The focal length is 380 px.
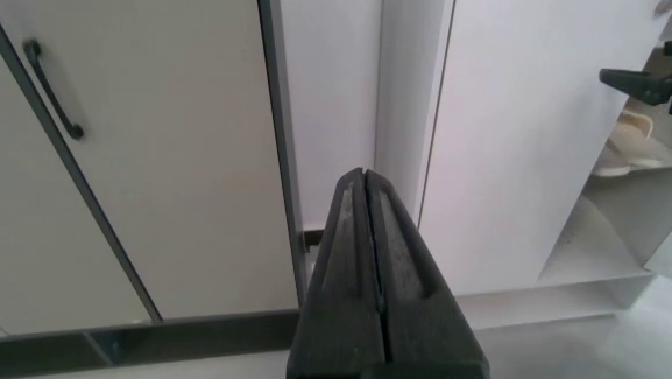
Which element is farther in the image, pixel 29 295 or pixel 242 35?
pixel 29 295

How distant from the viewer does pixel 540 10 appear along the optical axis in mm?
394

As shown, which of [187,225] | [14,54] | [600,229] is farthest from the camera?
[600,229]

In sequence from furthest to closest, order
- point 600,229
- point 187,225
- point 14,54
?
point 600,229 > point 187,225 > point 14,54

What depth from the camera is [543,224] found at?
1.980 ft

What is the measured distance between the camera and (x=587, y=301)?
2.489ft

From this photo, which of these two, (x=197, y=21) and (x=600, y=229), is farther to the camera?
(x=600, y=229)

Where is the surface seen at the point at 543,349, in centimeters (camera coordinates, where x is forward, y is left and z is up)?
(70.3, -38.9, -29.9)

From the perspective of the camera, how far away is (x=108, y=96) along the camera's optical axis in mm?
379

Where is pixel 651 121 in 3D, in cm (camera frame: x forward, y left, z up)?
(64.1, -53.2, 11.4)

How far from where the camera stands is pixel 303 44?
642 millimetres

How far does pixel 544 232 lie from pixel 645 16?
325 millimetres

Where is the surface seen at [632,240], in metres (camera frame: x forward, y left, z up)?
(0.730, -0.572, -0.099)

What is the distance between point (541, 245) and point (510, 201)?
140mm

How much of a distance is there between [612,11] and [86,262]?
69.9 centimetres

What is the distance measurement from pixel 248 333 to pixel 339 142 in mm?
400

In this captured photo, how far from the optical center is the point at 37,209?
0.444 m

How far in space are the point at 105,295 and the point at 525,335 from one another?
2.413 ft

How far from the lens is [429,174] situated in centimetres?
50.8

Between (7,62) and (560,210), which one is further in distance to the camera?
(560,210)

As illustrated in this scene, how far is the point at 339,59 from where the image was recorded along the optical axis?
66.6 cm

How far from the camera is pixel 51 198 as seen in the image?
43.8 centimetres

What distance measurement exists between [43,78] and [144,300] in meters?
0.339
